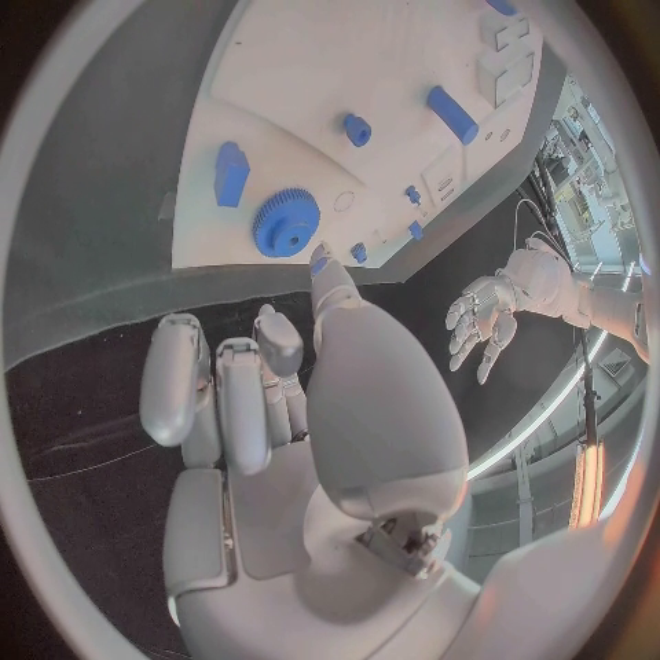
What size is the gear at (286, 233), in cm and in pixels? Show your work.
Actual span ≈ 5.0 cm
Opposite edges: (286, 189), (286, 257)
Span in the image = 257 - 189 = 68 px
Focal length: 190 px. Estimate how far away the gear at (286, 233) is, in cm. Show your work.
Distance = focal length · actual span / span in the image = 190 · 5.0 / 68 = 14.0 cm
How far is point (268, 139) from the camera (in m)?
0.088
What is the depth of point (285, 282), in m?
0.265
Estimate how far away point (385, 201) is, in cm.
20.4
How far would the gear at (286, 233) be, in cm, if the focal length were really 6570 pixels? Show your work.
Distance = focal length · actual span / span in the image = 6570 · 5.0 / 68 = 483.1 cm
